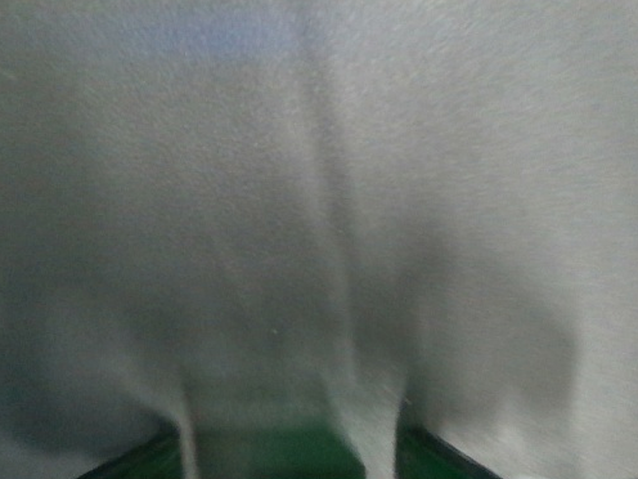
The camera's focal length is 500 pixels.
The camera is separated from the dark block @ column 279, row 451 by 0.133 metres.
Seen from the camera, the point at column 524, row 22 lies at a depth of 0.108 metres.
The straight-line distance between the dark block @ column 279, row 451 and the point at column 524, row 22 is 0.121 metres.
The estimated depth of the point at column 179, row 446 from the camera is 0.133 metres.
Straight-line distance, the point at column 323, row 99 to the point at column 84, row 308: 0.078 metres.
Taking depth into account, the point at column 266, row 193 and the point at column 156, row 223 are 0.028 metres apart.
